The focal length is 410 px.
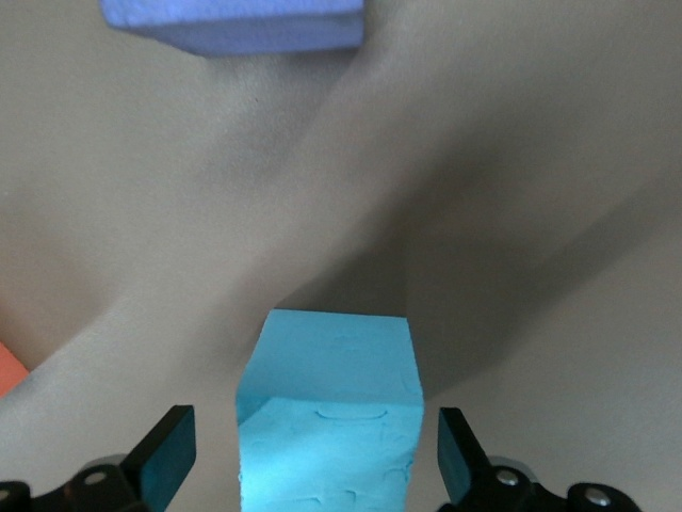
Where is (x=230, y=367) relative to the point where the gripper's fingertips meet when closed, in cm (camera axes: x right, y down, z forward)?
(-4.5, -1.1, 3.5)

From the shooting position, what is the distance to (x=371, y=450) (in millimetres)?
136

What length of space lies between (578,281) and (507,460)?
0.10m

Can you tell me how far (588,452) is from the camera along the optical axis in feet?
0.69

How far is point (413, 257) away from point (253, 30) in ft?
0.34

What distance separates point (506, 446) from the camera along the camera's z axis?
211 mm

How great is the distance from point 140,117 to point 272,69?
55 mm

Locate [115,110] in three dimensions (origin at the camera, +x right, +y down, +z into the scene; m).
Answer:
(-0.088, -0.058, 0.158)

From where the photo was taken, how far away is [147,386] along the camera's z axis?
0.20m

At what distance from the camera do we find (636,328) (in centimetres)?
18.3

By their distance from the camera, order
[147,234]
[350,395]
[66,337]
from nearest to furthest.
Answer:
[350,395]
[147,234]
[66,337]

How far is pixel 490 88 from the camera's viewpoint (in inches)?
5.92

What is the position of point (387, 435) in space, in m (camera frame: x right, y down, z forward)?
(0.014, 0.057, 0.134)

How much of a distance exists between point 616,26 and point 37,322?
0.882ft

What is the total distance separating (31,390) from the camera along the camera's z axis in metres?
0.21

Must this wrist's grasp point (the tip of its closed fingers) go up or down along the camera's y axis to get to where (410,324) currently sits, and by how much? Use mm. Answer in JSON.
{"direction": "up", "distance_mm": 33}

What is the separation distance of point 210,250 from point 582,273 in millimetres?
159

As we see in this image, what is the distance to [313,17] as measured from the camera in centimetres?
9.5

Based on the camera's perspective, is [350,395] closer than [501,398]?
Yes

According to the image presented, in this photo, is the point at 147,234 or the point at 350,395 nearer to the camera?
the point at 350,395

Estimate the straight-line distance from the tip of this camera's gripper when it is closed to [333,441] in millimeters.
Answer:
29

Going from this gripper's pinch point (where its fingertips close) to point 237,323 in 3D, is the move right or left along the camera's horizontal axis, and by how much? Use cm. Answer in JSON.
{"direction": "left", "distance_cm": 3.9}

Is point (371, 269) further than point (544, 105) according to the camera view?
Yes

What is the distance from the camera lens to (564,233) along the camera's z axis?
0.554ft

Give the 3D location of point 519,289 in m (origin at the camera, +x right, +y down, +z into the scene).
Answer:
(0.076, 0.013, 0.179)

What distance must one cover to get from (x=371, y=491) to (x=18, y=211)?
0.598 ft

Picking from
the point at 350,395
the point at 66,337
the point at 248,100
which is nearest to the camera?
the point at 350,395
